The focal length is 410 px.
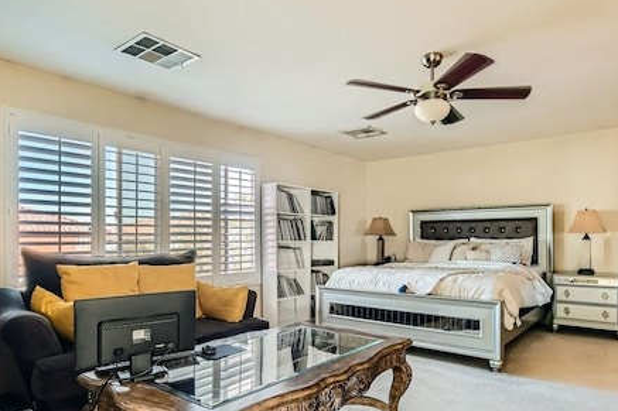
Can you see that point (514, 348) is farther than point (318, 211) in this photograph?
No

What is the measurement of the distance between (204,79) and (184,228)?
151 cm

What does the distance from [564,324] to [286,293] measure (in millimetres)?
3314

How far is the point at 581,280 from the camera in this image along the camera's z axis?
4.34 meters

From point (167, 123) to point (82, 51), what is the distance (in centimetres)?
124

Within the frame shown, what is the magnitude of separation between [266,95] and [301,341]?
2315mm

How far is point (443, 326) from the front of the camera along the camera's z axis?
363 centimetres

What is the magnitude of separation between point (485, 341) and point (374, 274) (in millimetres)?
1286

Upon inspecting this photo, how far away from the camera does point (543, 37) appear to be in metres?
2.63

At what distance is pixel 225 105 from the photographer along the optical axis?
4.21 m

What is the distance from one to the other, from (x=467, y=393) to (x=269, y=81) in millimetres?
2890

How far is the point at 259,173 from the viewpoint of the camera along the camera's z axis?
515 cm

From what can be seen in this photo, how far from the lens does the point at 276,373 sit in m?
1.88

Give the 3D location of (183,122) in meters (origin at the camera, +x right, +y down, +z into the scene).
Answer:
(-1.26, -0.83, 4.47)

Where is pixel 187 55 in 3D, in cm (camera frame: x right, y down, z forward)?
(-84, -104, 312)

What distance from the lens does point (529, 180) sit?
5261 millimetres

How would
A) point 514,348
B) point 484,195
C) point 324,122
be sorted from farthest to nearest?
point 484,195 > point 324,122 > point 514,348

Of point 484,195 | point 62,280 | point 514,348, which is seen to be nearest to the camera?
point 62,280

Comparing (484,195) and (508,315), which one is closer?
(508,315)

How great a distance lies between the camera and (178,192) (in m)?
4.33

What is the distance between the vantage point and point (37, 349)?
2222 mm

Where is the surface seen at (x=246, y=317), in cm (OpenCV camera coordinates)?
(-48, 90, 330)
